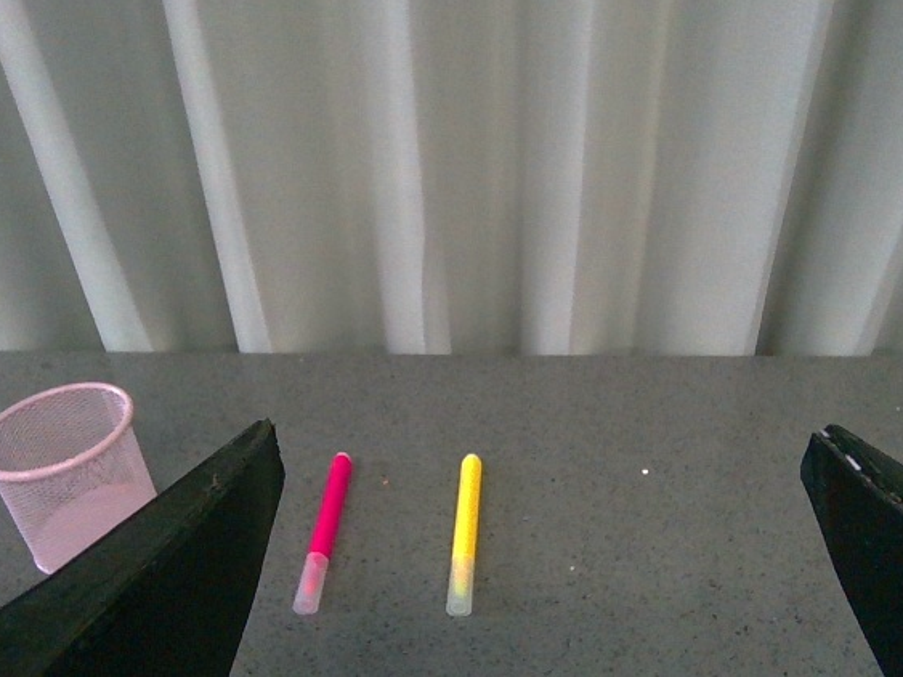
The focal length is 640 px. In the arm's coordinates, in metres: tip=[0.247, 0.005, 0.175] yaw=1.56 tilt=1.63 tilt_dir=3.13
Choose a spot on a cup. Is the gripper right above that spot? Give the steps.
Cup: pixel (71, 464)
Going straight down, the gripper lands: below the picture
Offset right in the picture ≈ -0.248 m
Offset up in the picture ≈ 0.203 m
Picture right, in the arm's axes = (cos(yaw), sin(yaw)) = (cos(1.56), sin(1.56)) = (0.011, 1.000)
Picture up, in the arm's axes = (-sin(yaw), cos(yaw)) = (-1.000, 0.011)
Move = offset right × picture right + offset up × picture up = -0.248 × (0.011, 1.000) + 0.203 × (-1.000, 0.011) = (-0.206, -0.246) m
Target = tip + move = (0.247, 0.005) + (-0.206, -0.246) = (0.041, -0.241) m
Length of the move = √((-0.206)² + (-0.246)²) = 0.321 m
Lined up (within 0.02 m)? 0.321 ≥ 0.02, so no
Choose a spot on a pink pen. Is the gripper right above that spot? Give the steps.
Pink pen: pixel (321, 547)
Going straight down, the gripper lands: below the picture
Offset right in the picture ≈ -0.122 m
Offset up in the picture ≈ 0.227 m
Picture right, in the arm's axes = (cos(yaw), sin(yaw)) = (cos(1.56), sin(1.56)) = (0.011, 1.000)
Picture up, in the arm's axes = (-sin(yaw), cos(yaw)) = (-1.000, 0.011)
Move = offset right × picture right + offset up × picture up = -0.122 × (0.011, 1.000) + 0.227 × (-1.000, 0.011) = (-0.228, -0.120) m
Target = tip + move = (0.247, 0.005) + (-0.228, -0.120) = (0.019, -0.115) m
Length of the move = √((-0.228)² + (-0.120)²) = 0.258 m
Lined up (within 0.02 m)? 0.258 ≥ 0.02, so no
